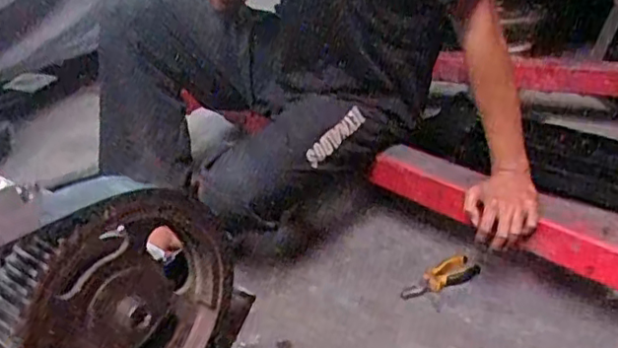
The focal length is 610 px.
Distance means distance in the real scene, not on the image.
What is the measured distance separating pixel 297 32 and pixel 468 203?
1.396 ft

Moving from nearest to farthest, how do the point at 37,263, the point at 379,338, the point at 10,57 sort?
the point at 37,263 < the point at 379,338 < the point at 10,57

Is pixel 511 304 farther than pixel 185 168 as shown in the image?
No

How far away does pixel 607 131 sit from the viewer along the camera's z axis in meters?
1.447

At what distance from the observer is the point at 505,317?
3.359 ft

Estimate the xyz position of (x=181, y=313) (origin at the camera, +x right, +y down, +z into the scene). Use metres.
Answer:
(-0.066, 0.072, 0.315)

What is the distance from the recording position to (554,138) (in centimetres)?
134.3

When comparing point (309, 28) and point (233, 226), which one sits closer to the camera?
point (309, 28)

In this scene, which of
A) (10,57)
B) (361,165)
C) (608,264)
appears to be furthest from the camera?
(10,57)

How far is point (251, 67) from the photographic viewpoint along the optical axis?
1.212 meters

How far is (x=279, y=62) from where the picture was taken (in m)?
1.166

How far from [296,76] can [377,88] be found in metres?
0.158

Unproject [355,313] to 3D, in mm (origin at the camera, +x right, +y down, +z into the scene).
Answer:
(81, 245, 1073)

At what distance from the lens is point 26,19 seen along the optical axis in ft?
6.353

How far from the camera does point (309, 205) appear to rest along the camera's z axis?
4.073 ft

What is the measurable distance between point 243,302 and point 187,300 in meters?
0.084

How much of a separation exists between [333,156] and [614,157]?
0.629m

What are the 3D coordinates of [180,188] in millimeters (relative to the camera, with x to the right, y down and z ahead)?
(-262, 30, 1251)

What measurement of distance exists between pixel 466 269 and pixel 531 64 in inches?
25.99

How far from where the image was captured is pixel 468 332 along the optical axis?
39.49 inches

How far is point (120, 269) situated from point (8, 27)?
1.907 meters

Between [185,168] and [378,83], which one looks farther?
[185,168]

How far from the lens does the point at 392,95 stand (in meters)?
1.107
